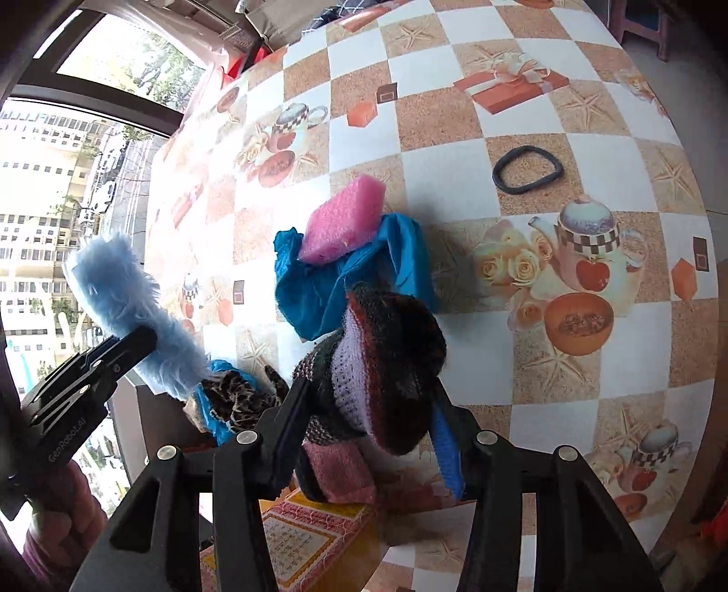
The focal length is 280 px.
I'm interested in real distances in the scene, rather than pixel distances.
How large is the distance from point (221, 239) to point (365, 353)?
0.29 m

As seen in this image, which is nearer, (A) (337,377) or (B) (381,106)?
(A) (337,377)

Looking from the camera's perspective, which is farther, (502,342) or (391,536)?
(391,536)

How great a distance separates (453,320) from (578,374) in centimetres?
9.9

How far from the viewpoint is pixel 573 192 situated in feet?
0.47

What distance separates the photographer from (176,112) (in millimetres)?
714

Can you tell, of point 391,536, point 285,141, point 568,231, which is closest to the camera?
point 568,231

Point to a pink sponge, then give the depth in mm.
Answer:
[344,219], 176 mm

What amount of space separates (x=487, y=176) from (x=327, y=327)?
0.16 meters

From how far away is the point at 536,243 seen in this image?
0.16m

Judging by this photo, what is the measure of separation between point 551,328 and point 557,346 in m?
0.01

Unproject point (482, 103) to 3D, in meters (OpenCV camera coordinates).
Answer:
(0.094, -0.169, 0.167)

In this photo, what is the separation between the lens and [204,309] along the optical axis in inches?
12.55

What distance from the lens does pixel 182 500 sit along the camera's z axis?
0.158 feet

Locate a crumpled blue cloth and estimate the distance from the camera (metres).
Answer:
[319,292], 0.213 metres

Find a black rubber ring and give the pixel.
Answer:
(528,171)

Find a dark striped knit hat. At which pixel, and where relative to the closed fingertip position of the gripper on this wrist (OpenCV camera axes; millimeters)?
(387, 360), offset (6, -20, -36)

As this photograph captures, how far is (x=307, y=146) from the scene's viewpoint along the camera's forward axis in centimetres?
24.4

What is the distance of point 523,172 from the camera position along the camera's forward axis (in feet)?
0.52

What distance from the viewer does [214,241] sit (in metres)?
0.31

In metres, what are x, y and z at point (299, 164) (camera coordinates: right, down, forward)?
(-0.068, -0.147, 0.249)
